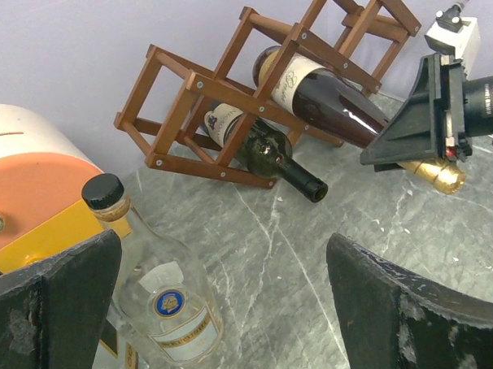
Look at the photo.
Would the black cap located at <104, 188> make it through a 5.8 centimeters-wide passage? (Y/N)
Y.

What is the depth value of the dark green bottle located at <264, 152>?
~19.5 inches.

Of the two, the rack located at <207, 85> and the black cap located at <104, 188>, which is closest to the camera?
The black cap.

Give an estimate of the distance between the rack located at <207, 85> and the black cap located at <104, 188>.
~8.0 inches.

